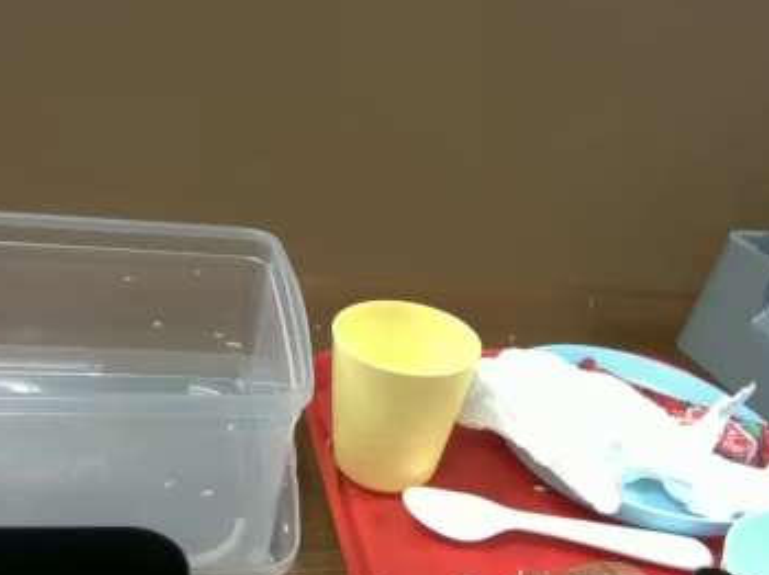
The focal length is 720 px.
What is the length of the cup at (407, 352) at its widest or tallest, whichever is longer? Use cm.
It measures roughly 9.8 centimeters.

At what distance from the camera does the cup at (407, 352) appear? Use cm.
I'd say 39.6 centimeters.

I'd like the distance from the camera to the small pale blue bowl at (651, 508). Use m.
Approximately 0.392 meters.

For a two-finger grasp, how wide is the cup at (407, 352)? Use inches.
Best guess: 2.6 inches.

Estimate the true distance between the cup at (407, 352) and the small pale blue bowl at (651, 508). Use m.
It's about 0.160 meters.

